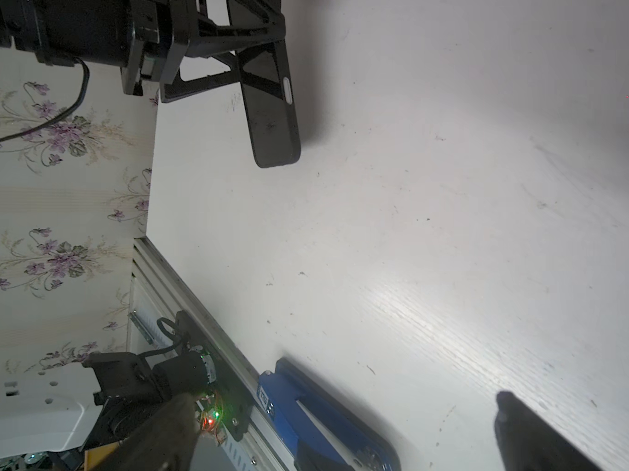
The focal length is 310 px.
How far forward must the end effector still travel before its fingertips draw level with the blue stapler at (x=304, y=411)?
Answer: 14.0 centimetres
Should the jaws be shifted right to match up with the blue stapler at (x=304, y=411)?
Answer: No
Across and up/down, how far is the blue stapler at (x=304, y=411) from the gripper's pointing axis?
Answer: 3.6 centimetres to the left, then 19.4 centimetres down
